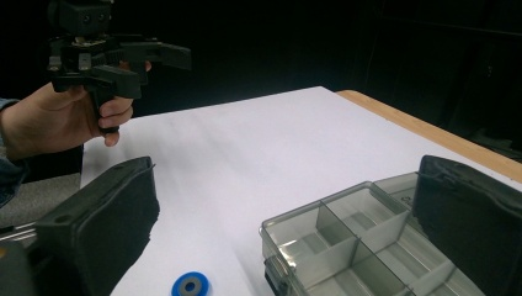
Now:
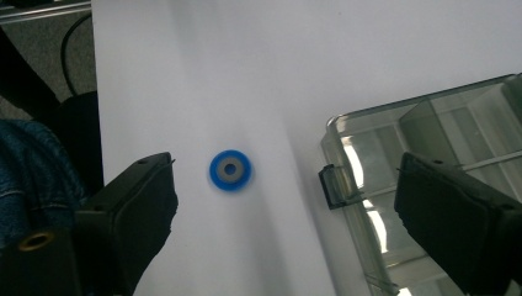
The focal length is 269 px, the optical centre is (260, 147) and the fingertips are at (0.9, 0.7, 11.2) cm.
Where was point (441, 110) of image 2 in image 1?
[342, 215]
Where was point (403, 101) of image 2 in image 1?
[306, 206]
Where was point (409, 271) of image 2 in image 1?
out of view
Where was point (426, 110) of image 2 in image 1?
[330, 215]
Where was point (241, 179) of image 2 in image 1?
[200, 293]
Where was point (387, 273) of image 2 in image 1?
out of view
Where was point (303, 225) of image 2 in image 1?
out of view
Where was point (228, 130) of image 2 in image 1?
[187, 258]
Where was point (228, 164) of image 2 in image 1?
[188, 283]
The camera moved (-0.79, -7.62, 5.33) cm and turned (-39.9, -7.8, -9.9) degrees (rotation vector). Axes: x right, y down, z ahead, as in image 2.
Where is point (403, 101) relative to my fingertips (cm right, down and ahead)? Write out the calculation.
Same point in image 1: (306, 206)
Lens distortion: small
Without the rotation = (306, 206) rotated by (39.9, 7.8, 9.9) degrees = (358, 19)
Parallax in y = 19 - 101 = -82 px
Pixels from centre = 19 - 147 = -128 px
Depth = (focal length * move down - pixels from centre * move ahead) / parallax = (269 * (-7.62) - (-128) * 5.33) / (-82) = (-2049.78 - (-682.24)) / (-82) = -1367.54 / (-82) = 16.7 cm
Right of the camera = (x - centre x) * depth / focal length = (403 - 260) * 16.7 / 269 = 8.9 cm
Down from the camera = (y - centre y) * depth / focal length = (101 - 147) * 16.7 / 269 = -2.9 cm
Offset = (right, down, depth) - fingertips = (8.9, -2.9, 16.7) - (0.9, 0.7, 11.2) = (8.0, -3.6, 5.5) cm
Is that point where the fingertips would close? no
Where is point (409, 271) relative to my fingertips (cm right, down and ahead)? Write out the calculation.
Same point in image 1: out of view, so can't triangulate
Depth by eye: about 17.5 cm
Right of the camera: about 9.8 cm
Down from the camera: about 8.2 cm
Offset = (right, down, depth) - fingertips = (9.8, 8.2, 17.5) - (0.9, 0.7, 11.2) = (8.9, 7.5, 6.3) cm
Is that point where the fingertips would close? no
